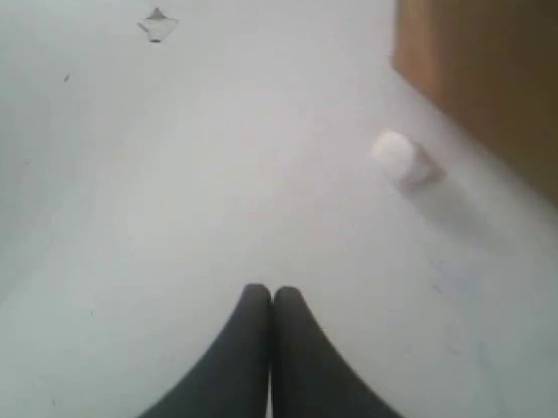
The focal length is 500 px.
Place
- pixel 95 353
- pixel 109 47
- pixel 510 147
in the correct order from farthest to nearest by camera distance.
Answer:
pixel 109 47
pixel 95 353
pixel 510 147

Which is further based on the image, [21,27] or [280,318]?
[21,27]

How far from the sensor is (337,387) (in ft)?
0.252

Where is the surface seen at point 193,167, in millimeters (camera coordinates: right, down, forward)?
(-50, -24, 281)

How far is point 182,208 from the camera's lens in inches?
10.88

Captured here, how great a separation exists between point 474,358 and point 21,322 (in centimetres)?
23.9

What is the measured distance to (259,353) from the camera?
0.087 meters

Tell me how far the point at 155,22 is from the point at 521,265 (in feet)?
0.818

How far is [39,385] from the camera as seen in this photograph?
27.0 centimetres

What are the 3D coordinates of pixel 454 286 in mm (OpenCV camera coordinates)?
(82, 36, 238)

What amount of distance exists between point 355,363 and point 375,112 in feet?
0.423

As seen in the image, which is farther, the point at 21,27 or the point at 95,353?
the point at 21,27

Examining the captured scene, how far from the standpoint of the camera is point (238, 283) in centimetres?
26.0

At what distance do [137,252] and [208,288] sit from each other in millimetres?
47

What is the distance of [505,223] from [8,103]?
11.96 inches

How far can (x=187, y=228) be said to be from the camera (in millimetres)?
273

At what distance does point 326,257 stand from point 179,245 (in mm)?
81

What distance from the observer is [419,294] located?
24.1 centimetres

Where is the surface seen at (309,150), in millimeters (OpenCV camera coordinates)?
(16, -32, 269)

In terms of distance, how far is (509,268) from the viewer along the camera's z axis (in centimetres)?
23.5

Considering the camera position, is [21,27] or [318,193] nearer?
[318,193]

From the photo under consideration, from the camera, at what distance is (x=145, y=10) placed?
31.2 cm

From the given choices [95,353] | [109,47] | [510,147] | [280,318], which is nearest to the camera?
[280,318]
